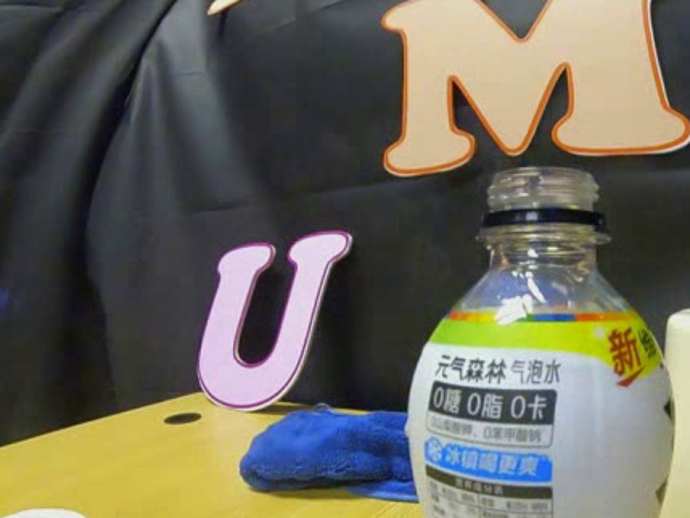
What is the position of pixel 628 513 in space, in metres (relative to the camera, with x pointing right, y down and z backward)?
(0.052, 0.054, -0.076)

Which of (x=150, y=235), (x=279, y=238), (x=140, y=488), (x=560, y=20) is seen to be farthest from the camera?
(x=150, y=235)

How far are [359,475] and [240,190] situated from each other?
70.4 centimetres

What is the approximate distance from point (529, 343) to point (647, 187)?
51.9 centimetres

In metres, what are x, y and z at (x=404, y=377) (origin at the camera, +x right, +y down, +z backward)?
(0.082, 0.187, -0.710)

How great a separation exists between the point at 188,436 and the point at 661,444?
2.254 ft

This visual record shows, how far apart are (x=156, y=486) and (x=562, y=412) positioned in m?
0.501

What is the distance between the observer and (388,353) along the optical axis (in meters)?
0.730

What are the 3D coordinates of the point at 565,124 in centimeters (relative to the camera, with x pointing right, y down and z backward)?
(24.5, -19.6, -57.5)

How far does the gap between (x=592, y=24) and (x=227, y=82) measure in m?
0.748

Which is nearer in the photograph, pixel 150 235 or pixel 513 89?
pixel 513 89

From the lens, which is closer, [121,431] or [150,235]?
[121,431]

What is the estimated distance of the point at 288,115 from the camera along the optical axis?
0.908m

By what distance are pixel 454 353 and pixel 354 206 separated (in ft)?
2.281

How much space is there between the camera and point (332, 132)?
0.830 m

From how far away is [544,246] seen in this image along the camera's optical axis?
4.03 inches

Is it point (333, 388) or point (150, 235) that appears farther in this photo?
point (150, 235)

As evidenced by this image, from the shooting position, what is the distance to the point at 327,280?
776 millimetres

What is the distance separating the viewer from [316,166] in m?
0.845

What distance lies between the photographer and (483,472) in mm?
84

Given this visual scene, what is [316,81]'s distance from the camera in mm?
874

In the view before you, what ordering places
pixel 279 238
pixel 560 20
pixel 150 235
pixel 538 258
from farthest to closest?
1. pixel 150 235
2. pixel 279 238
3. pixel 560 20
4. pixel 538 258

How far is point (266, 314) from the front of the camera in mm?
891
